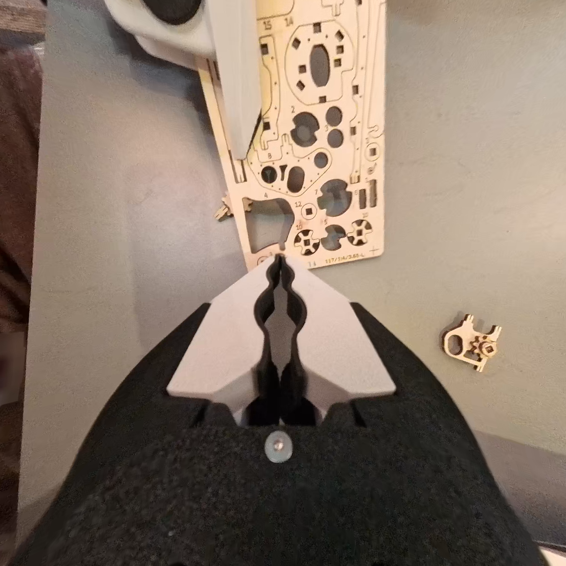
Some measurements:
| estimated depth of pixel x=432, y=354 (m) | 0.17 |
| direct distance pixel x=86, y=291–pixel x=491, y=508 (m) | 0.20 |
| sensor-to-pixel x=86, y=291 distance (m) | 0.15 |
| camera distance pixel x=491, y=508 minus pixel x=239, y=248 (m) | -0.11 |
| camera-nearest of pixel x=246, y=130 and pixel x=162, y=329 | pixel x=246, y=130 |
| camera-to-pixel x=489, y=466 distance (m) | 0.17 |
